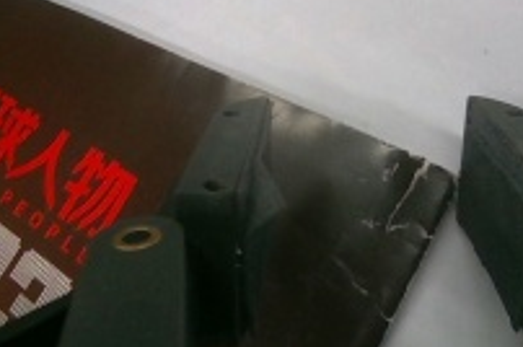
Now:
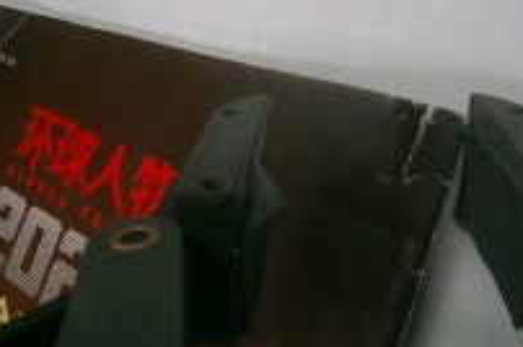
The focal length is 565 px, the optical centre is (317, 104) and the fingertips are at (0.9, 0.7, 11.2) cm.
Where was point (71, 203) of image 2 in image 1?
out of view
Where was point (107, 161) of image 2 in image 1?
[44, 147]
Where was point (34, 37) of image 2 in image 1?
out of view
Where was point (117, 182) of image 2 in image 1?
[52, 171]
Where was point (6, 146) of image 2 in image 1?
out of view
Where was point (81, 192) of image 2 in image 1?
[6, 175]
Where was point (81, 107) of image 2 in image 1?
[24, 84]
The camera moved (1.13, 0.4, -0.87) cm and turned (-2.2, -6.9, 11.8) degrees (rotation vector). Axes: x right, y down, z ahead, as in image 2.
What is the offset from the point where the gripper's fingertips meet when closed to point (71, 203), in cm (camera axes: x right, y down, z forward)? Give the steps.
In image 1: out of view, so can't triangulate
Estimated depth ≈ 16.1 cm
Right of the camera = (x - centre x) × depth / focal length = (71 - 317) × 16.1 / 565 = -7.0 cm
Down from the camera = (y - centre y) × depth / focal length = (203 - 104) × 16.1 / 565 = 2.8 cm
Offset = (right, down, depth) - fingertips = (-7.0, 2.8, 16.1) - (0.9, 0.7, 11.2) = (-7.9, 2.1, 4.9) cm
Between the fingers? no
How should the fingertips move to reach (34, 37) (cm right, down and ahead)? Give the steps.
In image 1: out of view, so can't triangulate
Estimated depth ≈ 19.1 cm
Right of the camera = (x - centre x) × depth / focal length = (34 - 317) × 19.1 / 565 = -9.6 cm
Down from the camera = (y - centre y) × depth / focal length = (37 - 104) × 19.1 / 565 = -2.3 cm
Offset = (right, down, depth) - fingertips = (-9.6, -2.3, 19.1) - (0.9, 0.7, 11.2) = (-10.5, -3.0, 7.9) cm
Between the fingers? no
